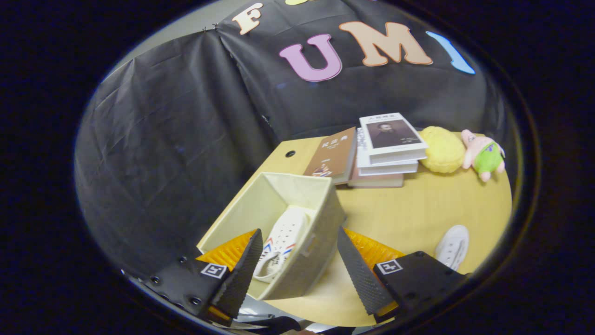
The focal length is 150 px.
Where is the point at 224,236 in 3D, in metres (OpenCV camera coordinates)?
(-0.157, 0.146, 0.256)

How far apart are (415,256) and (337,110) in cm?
80.6

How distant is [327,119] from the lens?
31.10 inches

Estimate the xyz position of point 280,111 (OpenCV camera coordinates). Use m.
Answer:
(-0.127, -0.436, 0.857)

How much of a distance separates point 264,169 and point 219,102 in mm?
522

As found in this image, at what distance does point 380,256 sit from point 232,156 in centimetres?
83.7

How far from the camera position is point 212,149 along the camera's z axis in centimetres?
69.1

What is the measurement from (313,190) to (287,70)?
775 millimetres

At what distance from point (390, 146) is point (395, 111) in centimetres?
45.0

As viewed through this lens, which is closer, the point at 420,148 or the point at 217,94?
the point at 420,148

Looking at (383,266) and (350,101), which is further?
(350,101)

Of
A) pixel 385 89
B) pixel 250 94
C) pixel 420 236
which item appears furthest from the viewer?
pixel 250 94

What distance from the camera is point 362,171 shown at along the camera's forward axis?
37.2cm

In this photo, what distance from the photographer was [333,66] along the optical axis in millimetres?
558

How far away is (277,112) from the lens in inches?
34.03

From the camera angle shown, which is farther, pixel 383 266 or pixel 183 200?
pixel 183 200

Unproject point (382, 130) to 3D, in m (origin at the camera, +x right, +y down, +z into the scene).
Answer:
(0.235, -0.143, 0.385)

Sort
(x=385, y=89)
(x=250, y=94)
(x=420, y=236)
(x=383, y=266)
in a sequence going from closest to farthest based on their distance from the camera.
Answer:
1. (x=383, y=266)
2. (x=420, y=236)
3. (x=385, y=89)
4. (x=250, y=94)

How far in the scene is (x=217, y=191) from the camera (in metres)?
0.719

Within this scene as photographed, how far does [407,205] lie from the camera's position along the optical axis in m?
0.293

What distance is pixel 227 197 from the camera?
2.487 feet

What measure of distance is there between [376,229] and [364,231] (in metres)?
0.028

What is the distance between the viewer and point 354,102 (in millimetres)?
657
